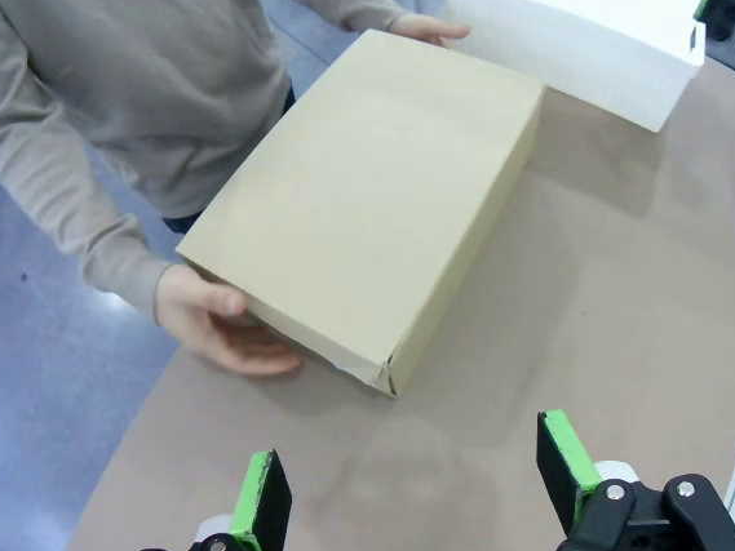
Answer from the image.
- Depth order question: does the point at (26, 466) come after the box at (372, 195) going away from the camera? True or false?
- True.
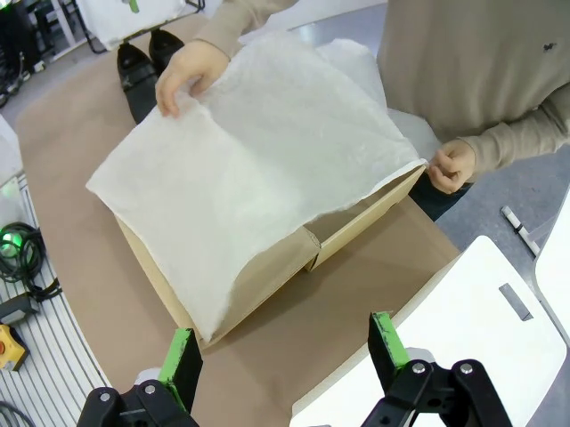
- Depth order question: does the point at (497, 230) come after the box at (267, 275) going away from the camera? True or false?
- True.
